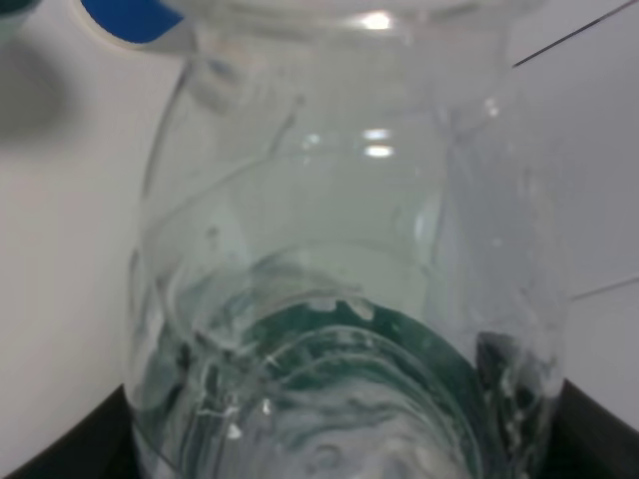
What's the camera's distance to pixel (564, 421)? No need to be exact. Say it as you would aloud. Three inches
does pixel (541, 422) exceed 2.5 inches in distance from the camera Yes
Using depth, how far is pixel (48, 457) from pixel (564, 421)? No need to be exact. Say it as you would aloud. Three inches
How far is pixel (48, 457) from me, looking through this camera? No need to be exact. Say it as you would aloud. Three inches
Find the distance between pixel (71, 437) and the camera. No need to be exact. Say it as you would aloud. Three inches
Range to pixel (525, 462)? No need to be exact. Say it as you would aloud. Four inches
If I'm looking through this camera, how far away is pixel (498, 407)? No need to be exact. Say it as you would aloud. Four inches
